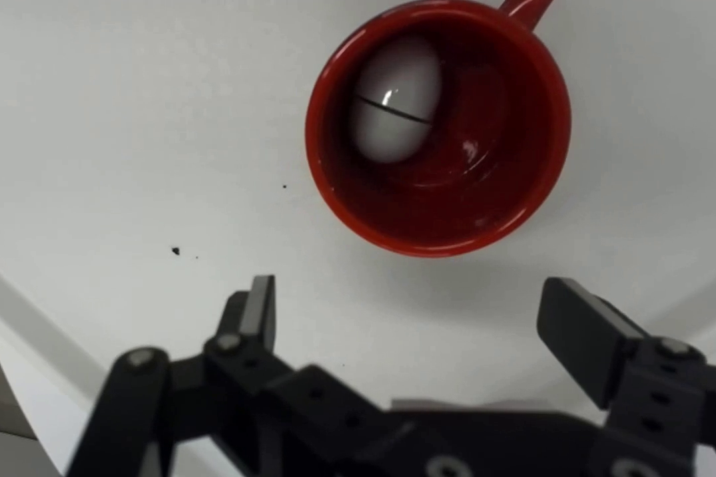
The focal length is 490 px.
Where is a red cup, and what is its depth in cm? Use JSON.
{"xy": [433, 205], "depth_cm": 23.3}
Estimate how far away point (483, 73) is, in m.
0.229
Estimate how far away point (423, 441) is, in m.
0.079
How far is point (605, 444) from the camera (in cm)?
7.9
